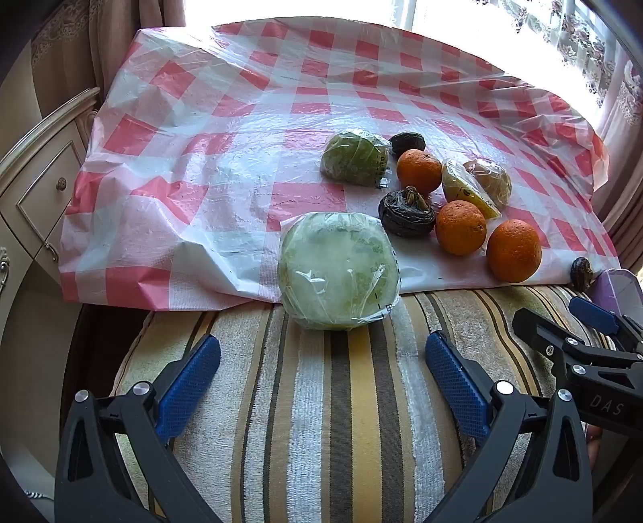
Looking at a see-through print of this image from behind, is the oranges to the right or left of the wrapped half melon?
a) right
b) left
b
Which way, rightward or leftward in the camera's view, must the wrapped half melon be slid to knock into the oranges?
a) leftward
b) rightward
b
